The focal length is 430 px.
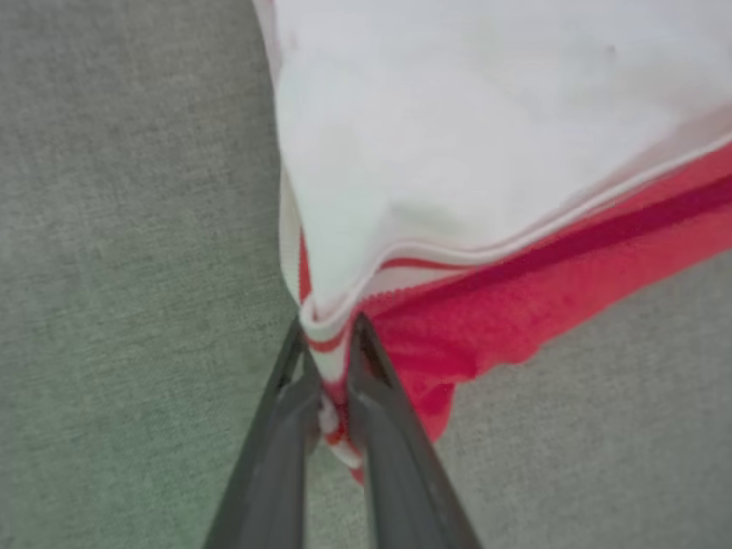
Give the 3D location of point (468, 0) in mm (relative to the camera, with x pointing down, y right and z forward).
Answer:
(-69, 26, 105)

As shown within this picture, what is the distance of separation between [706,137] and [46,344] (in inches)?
7.06

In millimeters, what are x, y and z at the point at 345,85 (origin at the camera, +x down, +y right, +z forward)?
(-46, -5, 102)

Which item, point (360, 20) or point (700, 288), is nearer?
point (360, 20)

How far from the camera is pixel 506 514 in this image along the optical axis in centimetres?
12.9

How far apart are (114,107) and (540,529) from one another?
0.540 feet

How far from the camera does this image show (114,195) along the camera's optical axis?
93mm

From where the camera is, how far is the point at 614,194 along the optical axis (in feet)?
0.383

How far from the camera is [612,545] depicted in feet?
0.463

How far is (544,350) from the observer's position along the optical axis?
0.122 m

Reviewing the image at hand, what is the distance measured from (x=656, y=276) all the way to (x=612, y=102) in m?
0.049

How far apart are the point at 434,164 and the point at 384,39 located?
0.108 feet

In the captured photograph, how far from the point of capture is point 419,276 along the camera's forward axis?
0.347 feet

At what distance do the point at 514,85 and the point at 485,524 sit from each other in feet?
0.404

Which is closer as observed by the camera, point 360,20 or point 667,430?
point 360,20

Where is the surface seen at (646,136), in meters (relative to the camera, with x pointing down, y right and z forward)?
(-0.037, 0.076, 0.118)

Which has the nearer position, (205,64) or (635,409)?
(205,64)

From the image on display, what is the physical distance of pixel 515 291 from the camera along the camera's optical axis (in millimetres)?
112

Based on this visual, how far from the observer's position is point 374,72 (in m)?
0.103

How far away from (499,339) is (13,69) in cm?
13.3

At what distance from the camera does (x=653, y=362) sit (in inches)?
5.17
